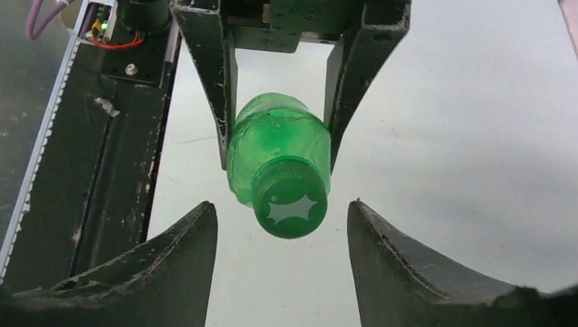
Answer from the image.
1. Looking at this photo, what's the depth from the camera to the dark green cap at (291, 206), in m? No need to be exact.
The dark green cap at (291, 206) sits about 0.16 metres away.
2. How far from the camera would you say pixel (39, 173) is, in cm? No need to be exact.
Looks like 42 centimetres.
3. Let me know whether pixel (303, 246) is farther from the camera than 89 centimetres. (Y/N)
N
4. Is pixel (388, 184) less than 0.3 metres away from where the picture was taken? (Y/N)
N
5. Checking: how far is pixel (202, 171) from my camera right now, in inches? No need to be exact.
About 19 inches.
